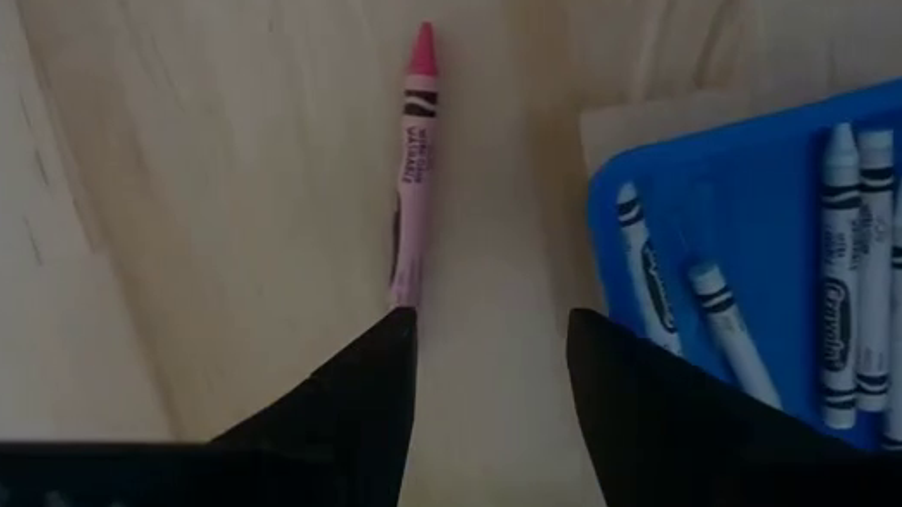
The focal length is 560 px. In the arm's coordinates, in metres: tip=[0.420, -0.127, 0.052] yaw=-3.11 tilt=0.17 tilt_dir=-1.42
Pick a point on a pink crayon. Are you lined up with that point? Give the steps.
Pink crayon: pixel (421, 85)
Where the gripper would land: (487, 273)
Gap right in the picture ~ -0.017 m
Gap up in the picture ~ 0.052 m
Picture right, in the arm's axes = (cos(yaw), sin(yaw)) = (cos(-3.11), sin(-3.11)) = (-1.000, -0.032)
Picture up, in the arm's axes = (-sin(yaw), cos(yaw)) = (0.032, -1.000)
Move = gap right * picture right + gap up * picture up = -0.017 * (-1.000, -0.032) + 0.052 * (0.032, -1.000) = (0.019, -0.051) m
Goal = tip + move = (0.420, -0.127) + (0.019, -0.051) = (0.439, -0.178) m
Distance to move = sqrt(0.019**2 + (-0.051)**2) = 0.054 m
Lined up (within 0.02 m)? 0.054 >= 0.02, so no
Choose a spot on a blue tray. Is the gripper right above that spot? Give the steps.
Blue tray: pixel (725, 180)
Where the gripper would land: (487, 273)
Gap right in the picture ~ 0.065 m
Gap up in the picture ~ 0.027 m
Picture right, in the arm's axes = (cos(yaw), sin(yaw)) = (cos(-3.11), sin(-3.11)) = (-1.000, -0.032)
Picture up, in the arm's axes = (-sin(yaw), cos(yaw)) = (0.032, -1.000)
Move = gap right * picture right + gap up * picture up = 0.065 * (-1.000, -0.032) + 0.027 * (0.032, -1.000) = (-0.064, -0.029) m
Goal = tip + move = (0.420, -0.127) + (-0.064, -0.029) = (0.356, -0.156) m
Distance to move = sqrt((-0.064)**2 + (-0.029)**2) = 0.070 m
Lined up (within 0.02 m)? 0.070 >= 0.02, so no
